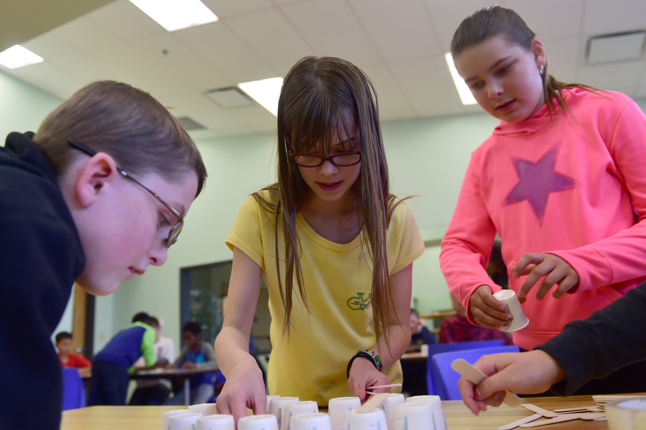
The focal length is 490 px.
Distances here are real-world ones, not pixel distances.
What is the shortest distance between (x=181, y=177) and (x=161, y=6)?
11.9 feet

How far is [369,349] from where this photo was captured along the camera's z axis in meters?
1.21

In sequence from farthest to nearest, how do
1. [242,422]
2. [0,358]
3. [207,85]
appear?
[207,85]
[242,422]
[0,358]

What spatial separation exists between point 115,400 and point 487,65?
12.7 ft

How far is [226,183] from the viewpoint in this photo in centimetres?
694

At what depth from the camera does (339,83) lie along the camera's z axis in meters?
1.12

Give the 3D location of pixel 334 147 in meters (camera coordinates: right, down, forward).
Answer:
(0.03, -0.15, 1.09)

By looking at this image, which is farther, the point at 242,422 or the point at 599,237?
the point at 599,237

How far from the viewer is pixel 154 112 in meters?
0.75

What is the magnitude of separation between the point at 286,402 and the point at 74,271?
0.40 metres

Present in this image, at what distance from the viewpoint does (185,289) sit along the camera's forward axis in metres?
7.03

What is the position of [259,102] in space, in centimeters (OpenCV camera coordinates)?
(-71, -125, 549)

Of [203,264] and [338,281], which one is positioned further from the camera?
[203,264]

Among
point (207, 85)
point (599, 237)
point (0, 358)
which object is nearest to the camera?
point (0, 358)

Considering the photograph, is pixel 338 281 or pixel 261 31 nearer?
pixel 338 281

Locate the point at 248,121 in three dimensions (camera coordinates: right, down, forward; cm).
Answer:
(-93, -116, 613)

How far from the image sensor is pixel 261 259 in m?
1.22

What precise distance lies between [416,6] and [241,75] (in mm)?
1870

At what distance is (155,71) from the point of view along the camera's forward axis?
4828 mm

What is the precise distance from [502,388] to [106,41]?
4.58 m

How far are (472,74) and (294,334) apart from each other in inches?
32.4

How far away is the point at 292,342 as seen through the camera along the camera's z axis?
1.22 m

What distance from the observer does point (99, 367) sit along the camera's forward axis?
401cm
